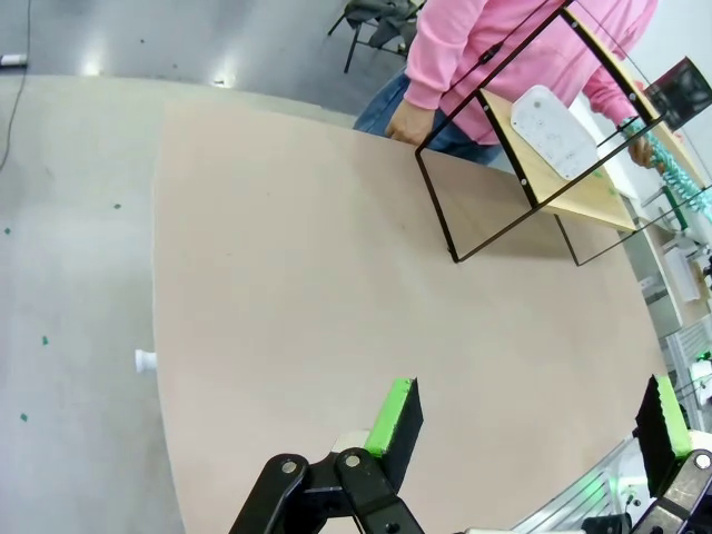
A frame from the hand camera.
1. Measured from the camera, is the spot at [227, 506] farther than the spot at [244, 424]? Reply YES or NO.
NO
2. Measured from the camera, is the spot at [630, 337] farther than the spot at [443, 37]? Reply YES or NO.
YES
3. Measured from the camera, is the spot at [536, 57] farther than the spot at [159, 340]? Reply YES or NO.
YES
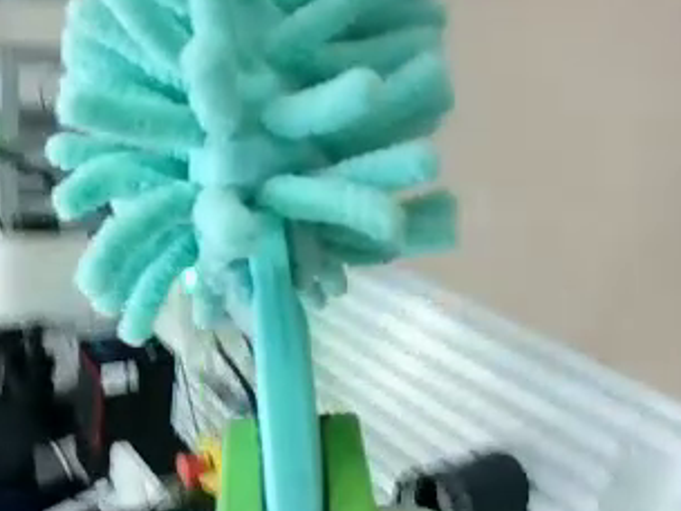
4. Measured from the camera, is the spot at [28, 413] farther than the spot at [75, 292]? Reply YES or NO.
YES
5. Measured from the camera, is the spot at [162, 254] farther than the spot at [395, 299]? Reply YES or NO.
NO
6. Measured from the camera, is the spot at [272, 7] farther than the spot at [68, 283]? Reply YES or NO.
NO
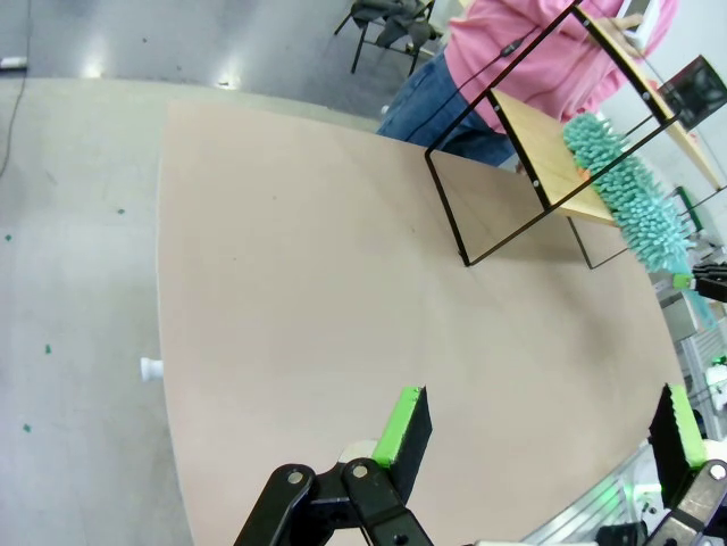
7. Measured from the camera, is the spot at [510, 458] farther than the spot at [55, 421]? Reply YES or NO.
NO
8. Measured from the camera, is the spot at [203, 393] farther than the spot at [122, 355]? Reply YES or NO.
NO
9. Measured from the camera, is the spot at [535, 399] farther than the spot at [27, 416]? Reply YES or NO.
NO
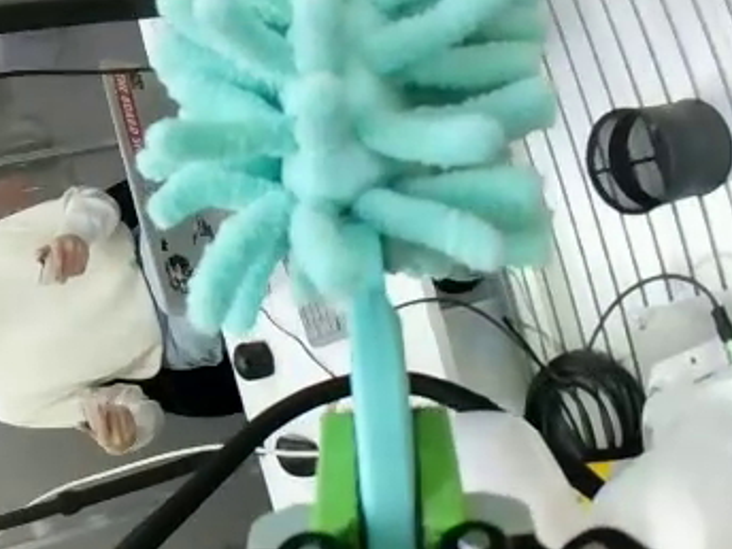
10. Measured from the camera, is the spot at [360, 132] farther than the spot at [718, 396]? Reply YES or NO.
NO
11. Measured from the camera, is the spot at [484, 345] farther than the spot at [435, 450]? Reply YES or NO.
YES
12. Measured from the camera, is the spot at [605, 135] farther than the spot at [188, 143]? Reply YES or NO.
YES
